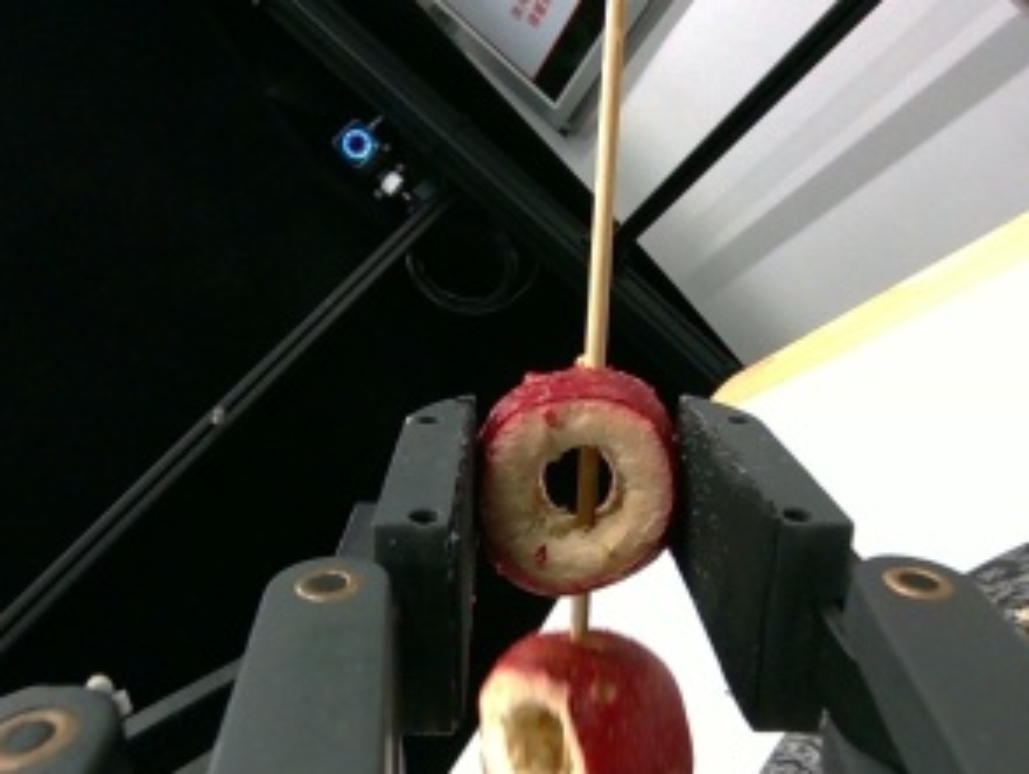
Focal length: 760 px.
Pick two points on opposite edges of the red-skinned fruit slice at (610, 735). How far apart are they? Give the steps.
Physical size ≈ 3.0 cm
Edge pixels: (481, 735), (687, 735)
Apparent size = 687 - 481 = 206 px
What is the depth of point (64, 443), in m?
1.148
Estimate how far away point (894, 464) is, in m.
0.326
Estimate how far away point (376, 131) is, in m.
1.491
